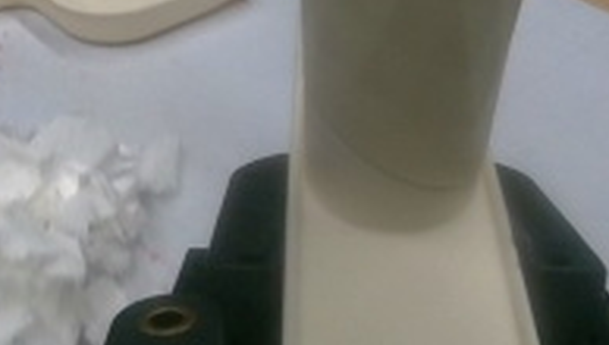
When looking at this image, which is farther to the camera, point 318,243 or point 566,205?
point 566,205

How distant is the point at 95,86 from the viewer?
32.2 cm

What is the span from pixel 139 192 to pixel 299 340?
0.674 feet

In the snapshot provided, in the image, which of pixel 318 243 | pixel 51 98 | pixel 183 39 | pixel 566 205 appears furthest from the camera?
pixel 183 39

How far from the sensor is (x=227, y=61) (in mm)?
343

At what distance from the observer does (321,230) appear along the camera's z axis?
86mm

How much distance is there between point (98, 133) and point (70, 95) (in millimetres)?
33

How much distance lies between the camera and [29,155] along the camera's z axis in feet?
0.910

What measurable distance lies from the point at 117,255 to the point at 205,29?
0.158 meters

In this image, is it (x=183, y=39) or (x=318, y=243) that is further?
(x=183, y=39)

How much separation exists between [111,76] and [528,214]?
27.1 cm

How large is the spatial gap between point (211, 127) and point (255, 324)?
23.1 cm

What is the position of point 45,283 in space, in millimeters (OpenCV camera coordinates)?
(-87, 38, 230)

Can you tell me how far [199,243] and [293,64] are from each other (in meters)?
0.126

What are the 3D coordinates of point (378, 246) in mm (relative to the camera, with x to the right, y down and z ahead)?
(9, 9, 85)

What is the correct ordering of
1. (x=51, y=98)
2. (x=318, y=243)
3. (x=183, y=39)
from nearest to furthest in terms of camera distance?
(x=318, y=243)
(x=51, y=98)
(x=183, y=39)

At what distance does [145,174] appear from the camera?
27.8 centimetres

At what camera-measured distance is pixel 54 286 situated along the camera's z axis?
0.230 meters

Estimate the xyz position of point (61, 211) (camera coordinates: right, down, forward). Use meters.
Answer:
(-0.092, 0.015, 0.259)

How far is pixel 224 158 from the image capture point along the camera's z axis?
0.289 metres

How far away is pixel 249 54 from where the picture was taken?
1.145ft

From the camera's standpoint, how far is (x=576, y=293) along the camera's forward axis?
3.15 inches
